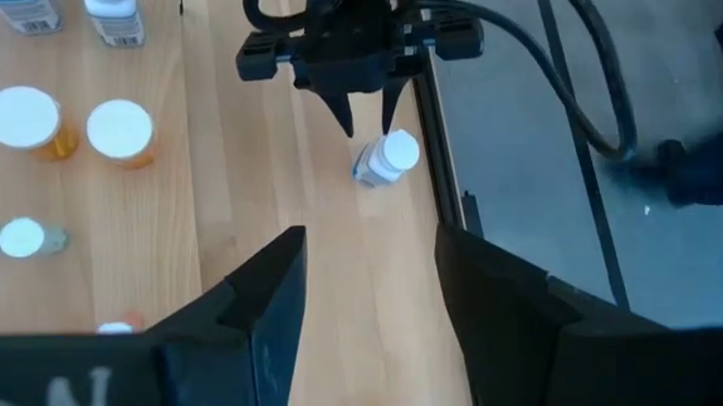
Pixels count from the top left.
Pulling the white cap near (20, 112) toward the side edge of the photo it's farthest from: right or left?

right

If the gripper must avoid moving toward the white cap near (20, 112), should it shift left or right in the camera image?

right

